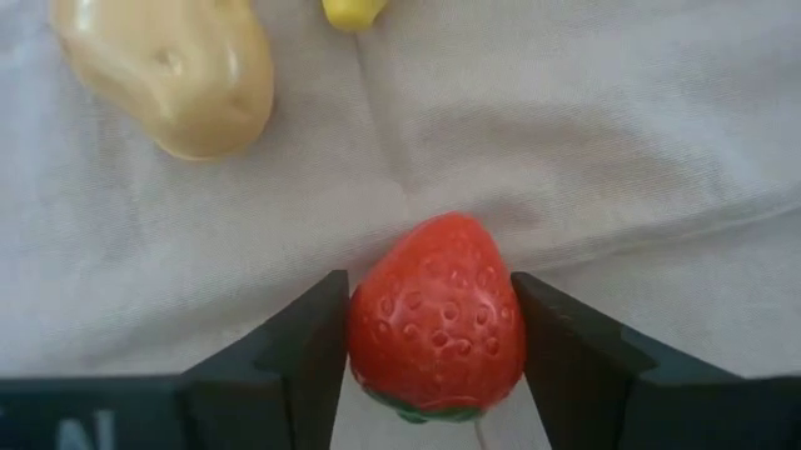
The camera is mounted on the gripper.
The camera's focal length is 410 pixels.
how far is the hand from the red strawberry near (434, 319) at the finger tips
22 millimetres from the fingertips.
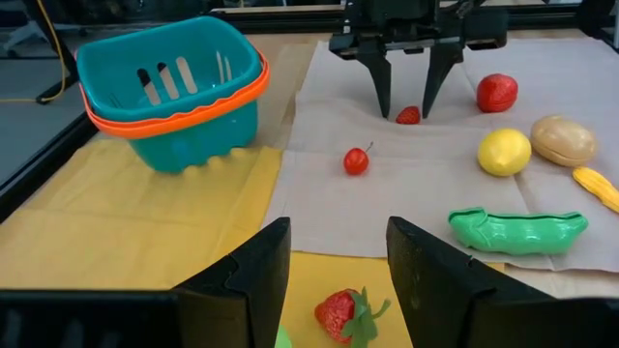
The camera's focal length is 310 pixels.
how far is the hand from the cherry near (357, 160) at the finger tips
197 millimetres from the fingertips.
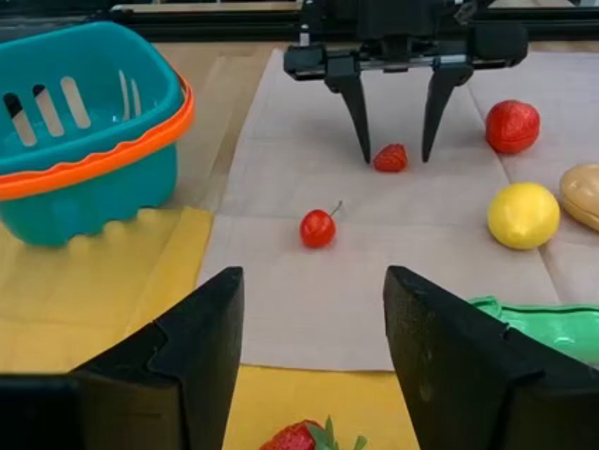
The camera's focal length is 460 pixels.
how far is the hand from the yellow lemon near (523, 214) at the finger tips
233 millimetres from the fingertips.
